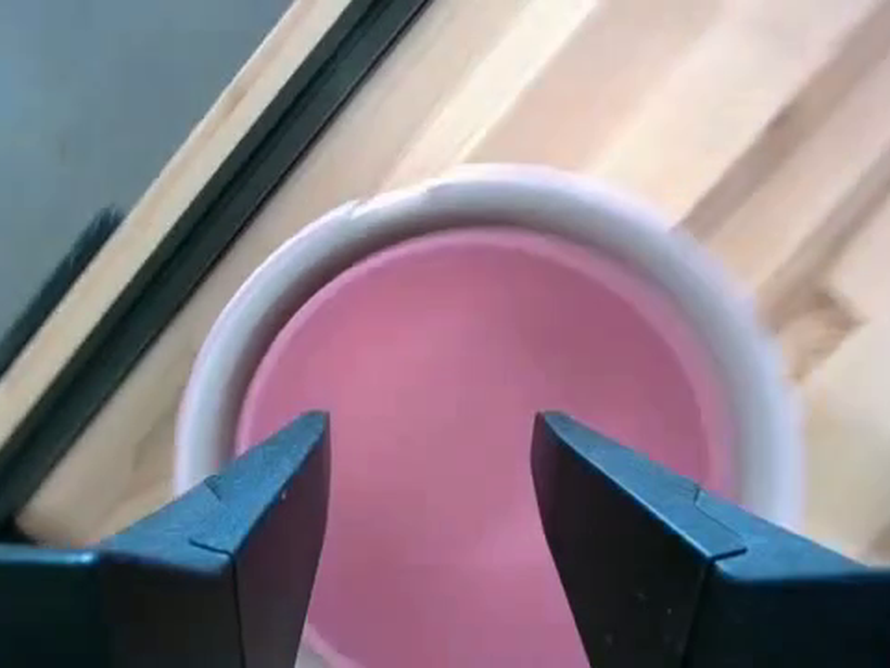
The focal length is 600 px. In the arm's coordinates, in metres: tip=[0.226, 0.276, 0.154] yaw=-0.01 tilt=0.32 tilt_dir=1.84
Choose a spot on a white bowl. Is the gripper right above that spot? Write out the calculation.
White bowl: at (518, 195)
Where the gripper would land: (429, 369)
Gap right in the picture ≈ 0.026 m
Gap up in the picture ≈ 0.058 m
Picture right, in the arm's axes = (cos(yaw), sin(yaw)) = (cos(-0.01), sin(-0.01)) = (1.000, -0.010)
Picture up, in the arm's axes = (-sin(yaw), cos(yaw)) = (0.010, 1.000)
Move = gap right × picture right + gap up × picture up = 0.026 × (1.000, -0.010) + 0.058 × (0.010, 1.000) = (0.027, 0.058) m
New position = tip + move = (0.226, 0.276) + (0.027, 0.058) = (0.253, 0.334) m
Distance to move = √(0.027² + 0.058²) = 0.064 m
Lined up (within 0.02 m)? 0.064 ≥ 0.02, so no
